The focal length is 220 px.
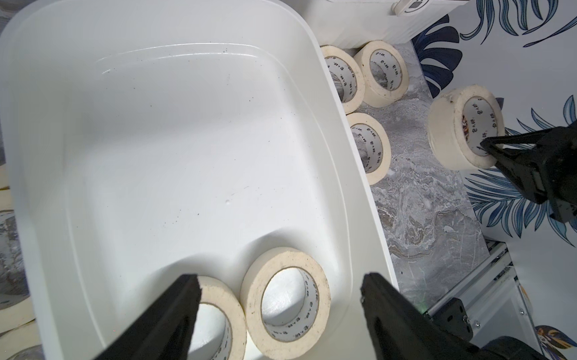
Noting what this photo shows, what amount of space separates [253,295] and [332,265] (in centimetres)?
13.8

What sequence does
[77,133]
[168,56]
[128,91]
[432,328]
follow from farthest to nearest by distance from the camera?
[168,56] > [128,91] > [77,133] > [432,328]

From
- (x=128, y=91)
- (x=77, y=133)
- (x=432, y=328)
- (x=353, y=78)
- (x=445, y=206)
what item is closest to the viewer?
(x=432, y=328)

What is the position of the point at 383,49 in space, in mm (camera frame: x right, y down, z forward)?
(182, -237, 420)

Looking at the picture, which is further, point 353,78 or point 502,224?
point 502,224

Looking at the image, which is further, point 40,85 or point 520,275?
point 520,275

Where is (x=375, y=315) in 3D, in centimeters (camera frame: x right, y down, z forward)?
(3.5, 5.1, 9.6)

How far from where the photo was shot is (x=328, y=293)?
31.4 centimetres

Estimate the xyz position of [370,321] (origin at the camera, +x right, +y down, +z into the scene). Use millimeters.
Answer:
(34, 55, 100)

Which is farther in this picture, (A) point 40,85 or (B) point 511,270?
(B) point 511,270

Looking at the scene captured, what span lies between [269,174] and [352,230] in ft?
0.47

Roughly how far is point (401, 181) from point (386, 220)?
0.08 meters

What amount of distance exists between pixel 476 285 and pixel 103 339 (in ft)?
2.01

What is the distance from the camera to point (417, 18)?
38.5cm

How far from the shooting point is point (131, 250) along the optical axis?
26.1 centimetres

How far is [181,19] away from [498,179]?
678 millimetres

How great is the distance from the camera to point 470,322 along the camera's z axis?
46.0cm

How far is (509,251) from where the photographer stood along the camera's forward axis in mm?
538

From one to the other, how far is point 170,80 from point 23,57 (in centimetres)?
13.8

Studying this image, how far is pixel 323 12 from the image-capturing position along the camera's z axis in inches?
11.42

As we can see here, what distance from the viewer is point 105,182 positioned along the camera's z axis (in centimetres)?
25.7

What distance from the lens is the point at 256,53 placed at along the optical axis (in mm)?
343

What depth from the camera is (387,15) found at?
1.127 ft
